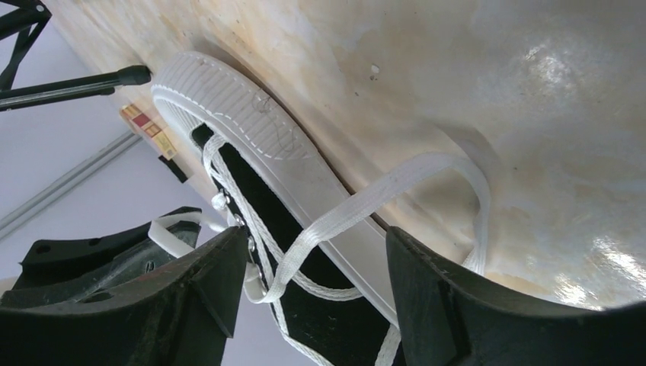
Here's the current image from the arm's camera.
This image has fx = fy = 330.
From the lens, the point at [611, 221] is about 9 cm away.
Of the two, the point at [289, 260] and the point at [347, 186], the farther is the point at [347, 186].
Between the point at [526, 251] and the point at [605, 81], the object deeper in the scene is the point at [526, 251].
